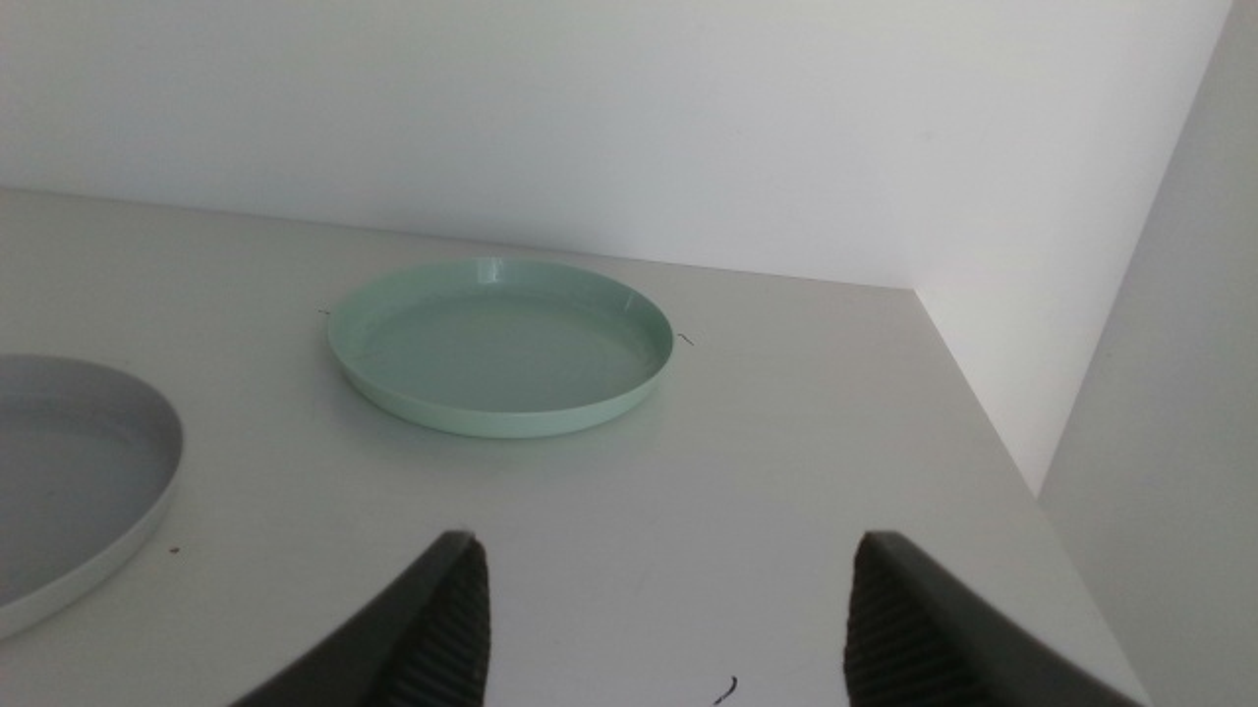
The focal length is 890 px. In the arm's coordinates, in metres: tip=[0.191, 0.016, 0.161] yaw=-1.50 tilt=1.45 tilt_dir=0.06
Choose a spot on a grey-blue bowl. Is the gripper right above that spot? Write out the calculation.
Grey-blue bowl: pixel (59, 482)
Going straight down, the gripper lands: below the picture
Error right in the picture ≈ -0.223 m
Error up in the picture ≈ 0.204 m
Picture right, in the arm's axes = (cos(yaw), sin(yaw)) = (cos(-1.50), sin(-1.50)) = (0.071, -0.997)
Picture up, in the arm's axes = (-sin(yaw), cos(yaw)) = (0.997, 0.071)
Move = error right × picture right + error up × picture up = -0.223 × (0.071, -0.997) + 0.204 × (0.997, 0.071) = (0.188, 0.237) m
New position = tip + move = (0.191, 0.016) + (0.188, 0.237) = (0.379, 0.253) m
Length of the move = √(0.188² + 0.237²) = 0.303 m
Lined up (within 0.02 m)? 0.303 ≥ 0.02, so no
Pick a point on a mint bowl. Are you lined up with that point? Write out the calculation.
Mint bowl: pixel (502, 344)
Going straight down, the gripper lands: below the picture
Error right in the picture ≈ -0.066 m
Error up in the picture ≈ 0.357 m
Picture right, in the arm's axes = (cos(yaw), sin(yaw)) = (cos(-1.50), sin(-1.50)) = (0.071, -0.997)
Picture up, in the arm's axes = (-sin(yaw), cos(yaw)) = (0.997, 0.071)
Move = error right × picture right + error up × picture up = -0.066 × (0.071, -0.997) + 0.357 × (0.997, 0.071) = (0.351, 0.091) m
New position = tip + move = (0.191, 0.016) + (0.351, 0.091) = (0.542, 0.107) m
Length of the move = √(0.351² + 0.091²) = 0.363 m
Lined up (within 0.02 m)? 0.363 ≥ 0.02, so no
